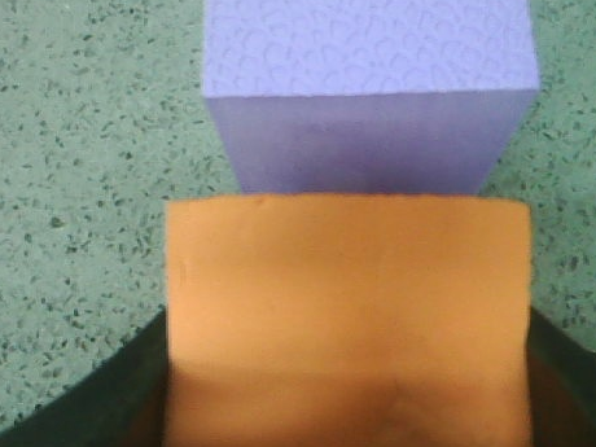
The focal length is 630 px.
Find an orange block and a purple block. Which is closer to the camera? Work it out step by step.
Orange block: pixel (349, 385), depth ≈ 9.2 cm
Purple block: pixel (372, 65), depth ≈ 11.4 cm
Compare the depths: 9.2 < 11.4
Answer: orange block
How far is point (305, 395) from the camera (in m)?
0.09
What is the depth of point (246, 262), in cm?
9.3
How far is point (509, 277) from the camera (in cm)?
9.8
